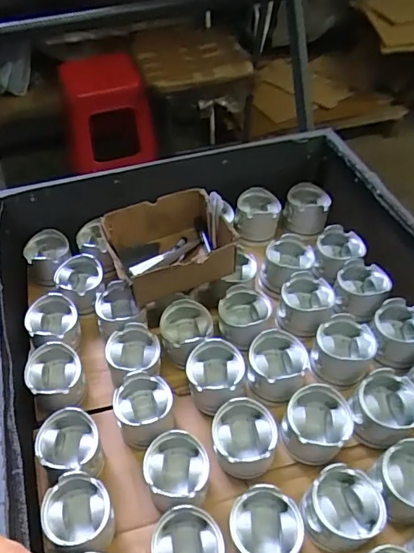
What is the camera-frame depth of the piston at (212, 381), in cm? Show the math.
Edges: (212, 337), (212, 416)
True span across the line of sight ≈ 13.0 cm
Span in the image = 416 - 337 = 79 px
Focal length ≈ 470 px
Depth = focal length * true span / span in the image = 470 * 13.0 / 79 = 77.3 cm
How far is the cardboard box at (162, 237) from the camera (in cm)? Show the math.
Edges: (115, 268), (234, 228)
True span across the line of sight ≈ 22.9 cm
Span in the image = sqrt((234 - 115)^2 + (268 - 228)^2) = 126 px
Depth = focal length * true span / span in the image = 470 * 22.9 / 126 = 85.4 cm
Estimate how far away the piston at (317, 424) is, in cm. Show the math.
Edges: (317, 383), (317, 465)
True span across the line of sight ≈ 12.5 cm
Span in the image = 465 - 383 = 82 px
Depth = focal length * true span / span in the image = 470 * 12.5 / 82 = 71.6 cm
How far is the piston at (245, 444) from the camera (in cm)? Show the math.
Edges: (244, 397), (245, 480)
True span across the line of sight ≈ 12.6 cm
Span in the image = sqrt((245 - 244)^2 + (480 - 397)^2) = 83 px
Depth = focal length * true span / span in the image = 470 * 12.6 / 83 = 71.3 cm
